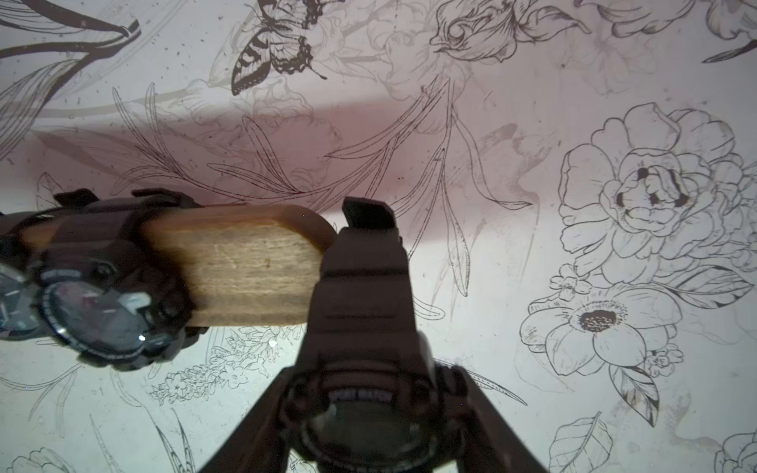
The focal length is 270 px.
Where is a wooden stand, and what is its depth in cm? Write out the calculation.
Pixel: (248, 252)
Edges: (237, 205), (239, 325)
Span in pixels = √((239 - 237)² + (325 - 205)²) = 120 px
Physical span ≈ 4.9 cm
Distance from the camera = focal length × physical span / span in pixels = 270 × 4.9 / 120 = 11.0 cm
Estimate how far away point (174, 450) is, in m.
0.226
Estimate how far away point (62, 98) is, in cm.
19.7
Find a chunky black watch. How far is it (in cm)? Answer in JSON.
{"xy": [111, 301], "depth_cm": 9.9}
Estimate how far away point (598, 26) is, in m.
0.160
